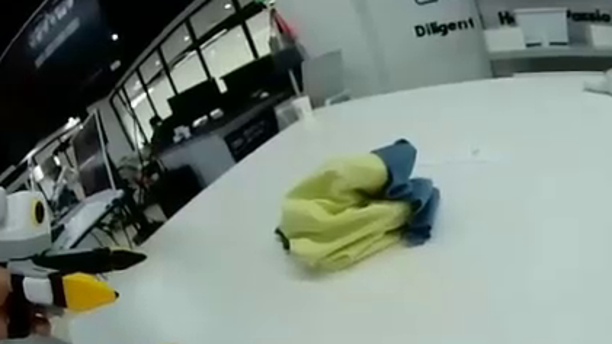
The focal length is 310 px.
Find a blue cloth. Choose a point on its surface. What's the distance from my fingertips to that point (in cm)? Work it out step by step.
Where the fingertips would meet: at (369, 340), depth ≈ 12.8 cm
Blue cloth: at (399, 156), depth ≈ 33.9 cm
Forward = object depth - fingertip depth = 33.9 - 12.8 = 21.1 cm
Right of the fingertips ≈ 5.1 cm
Down from the fingertips ≈ -12.2 cm
Straight-line distance = √(forward² + right² + down²) = √(21.1² + 5.1² + (-12.2)²) = 24.9 cm
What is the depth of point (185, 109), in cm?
253.5
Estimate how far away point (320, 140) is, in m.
0.824
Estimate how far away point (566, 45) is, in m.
1.475
